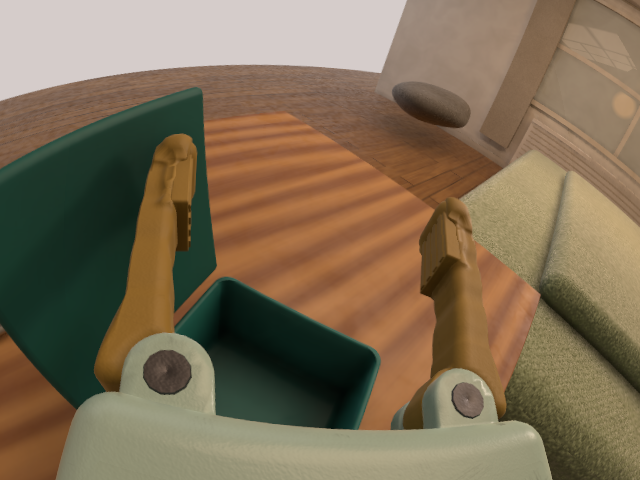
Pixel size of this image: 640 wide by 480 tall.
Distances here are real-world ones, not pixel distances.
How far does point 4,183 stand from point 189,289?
5.14 inches

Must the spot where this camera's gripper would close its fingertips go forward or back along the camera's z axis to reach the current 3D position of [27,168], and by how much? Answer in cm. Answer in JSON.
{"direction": "back", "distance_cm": 6.3}

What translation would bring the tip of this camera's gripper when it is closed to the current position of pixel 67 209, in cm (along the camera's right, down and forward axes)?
(-8.9, 0.9, -4.3)

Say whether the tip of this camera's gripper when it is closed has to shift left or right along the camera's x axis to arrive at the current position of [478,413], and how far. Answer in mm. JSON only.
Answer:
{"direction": "right", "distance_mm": 36}

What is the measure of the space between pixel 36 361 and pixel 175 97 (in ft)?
0.41

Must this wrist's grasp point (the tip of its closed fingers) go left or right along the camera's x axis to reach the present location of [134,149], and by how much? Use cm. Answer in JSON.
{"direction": "left", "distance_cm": 7.5}

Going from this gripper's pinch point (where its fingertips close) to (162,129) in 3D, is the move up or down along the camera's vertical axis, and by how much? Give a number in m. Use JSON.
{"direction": "up", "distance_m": 0.028}

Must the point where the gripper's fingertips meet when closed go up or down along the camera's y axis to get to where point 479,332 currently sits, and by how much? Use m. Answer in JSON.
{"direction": "down", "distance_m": 0.047}

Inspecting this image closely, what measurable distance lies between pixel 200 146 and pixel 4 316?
0.397ft

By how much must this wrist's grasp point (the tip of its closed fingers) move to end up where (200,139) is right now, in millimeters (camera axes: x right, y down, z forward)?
(-60, -31, 20)

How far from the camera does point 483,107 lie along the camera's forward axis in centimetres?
345.3

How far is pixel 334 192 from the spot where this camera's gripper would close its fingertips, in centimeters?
33.3

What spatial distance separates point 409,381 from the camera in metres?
0.26

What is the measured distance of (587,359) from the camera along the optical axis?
0.54m

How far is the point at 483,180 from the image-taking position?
293.3cm

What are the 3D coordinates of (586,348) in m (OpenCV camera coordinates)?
(0.635, 0.259, 0.566)

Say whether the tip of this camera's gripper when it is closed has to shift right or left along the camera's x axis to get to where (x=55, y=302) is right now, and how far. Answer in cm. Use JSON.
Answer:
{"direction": "left", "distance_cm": 9.9}

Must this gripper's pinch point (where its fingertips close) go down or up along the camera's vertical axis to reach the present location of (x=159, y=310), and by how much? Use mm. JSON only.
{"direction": "down", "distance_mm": 35}

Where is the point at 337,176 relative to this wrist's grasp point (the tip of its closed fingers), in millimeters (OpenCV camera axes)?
(28, -79, 368)

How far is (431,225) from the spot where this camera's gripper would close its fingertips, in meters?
0.05
